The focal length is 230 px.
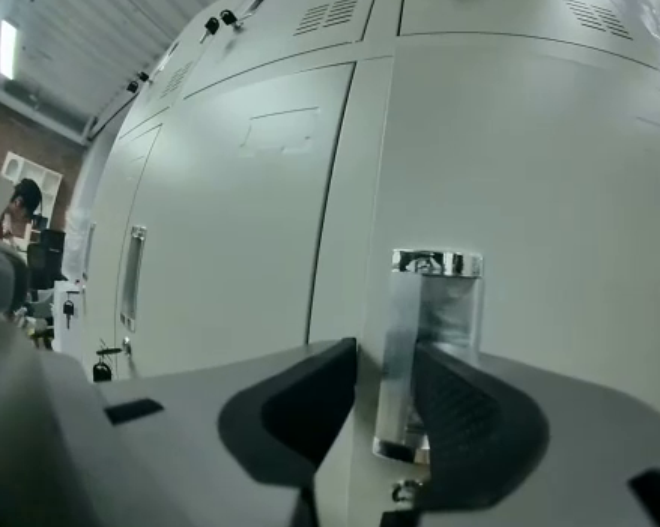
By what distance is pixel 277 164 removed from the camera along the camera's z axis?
0.496 ft

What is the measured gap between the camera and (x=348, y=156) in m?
0.128

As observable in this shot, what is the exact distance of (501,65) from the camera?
8.8cm

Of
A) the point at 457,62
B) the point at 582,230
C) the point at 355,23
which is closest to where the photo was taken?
the point at 582,230

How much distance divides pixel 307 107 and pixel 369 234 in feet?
0.367

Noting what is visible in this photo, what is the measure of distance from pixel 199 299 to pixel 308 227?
0.106 m

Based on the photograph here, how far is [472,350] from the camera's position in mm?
94

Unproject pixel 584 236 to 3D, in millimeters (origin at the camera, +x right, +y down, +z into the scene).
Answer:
(122, -9, 67)

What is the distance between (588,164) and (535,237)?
5.9cm

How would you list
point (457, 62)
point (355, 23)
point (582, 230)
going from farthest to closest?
point (355, 23) > point (457, 62) > point (582, 230)

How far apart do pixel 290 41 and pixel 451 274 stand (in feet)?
0.883

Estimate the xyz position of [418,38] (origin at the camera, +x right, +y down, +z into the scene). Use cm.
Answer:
(5.9, -17.4, 11.6)

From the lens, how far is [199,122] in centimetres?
21.3

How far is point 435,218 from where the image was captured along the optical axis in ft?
0.337

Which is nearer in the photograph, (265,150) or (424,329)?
(424,329)

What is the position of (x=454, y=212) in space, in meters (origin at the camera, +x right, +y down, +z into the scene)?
(0.061, -0.025, 0.098)

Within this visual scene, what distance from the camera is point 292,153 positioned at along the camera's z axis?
0.147 m

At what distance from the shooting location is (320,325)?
0.125 meters

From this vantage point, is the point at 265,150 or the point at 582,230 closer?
the point at 582,230

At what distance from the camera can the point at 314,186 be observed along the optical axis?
13.5 cm

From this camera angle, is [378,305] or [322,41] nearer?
[378,305]

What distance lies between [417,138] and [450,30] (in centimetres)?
11.7

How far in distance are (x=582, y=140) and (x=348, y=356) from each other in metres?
0.177
